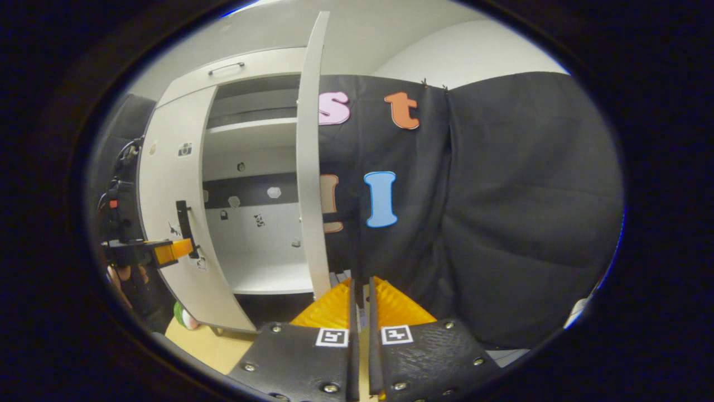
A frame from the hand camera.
Q: As seen in the photo, which lies farther from the camera: the point at (x=506, y=151) or the point at (x=375, y=162)?
A: the point at (x=375, y=162)
Q: As seen in the photo, which lies farther from the camera: the point at (x=237, y=209) or the point at (x=234, y=317)?
A: the point at (x=237, y=209)
Q: As seen in the photo, which lies farther from the camera: the point at (x=430, y=105) or the point at (x=427, y=255)?
A: the point at (x=427, y=255)
Q: How far is the point at (x=380, y=264) from me, looking through this camera?
A: 93.0 centimetres
Q: The point at (x=380, y=264) to the point at (x=506, y=151), how far?
A: 90.1 centimetres
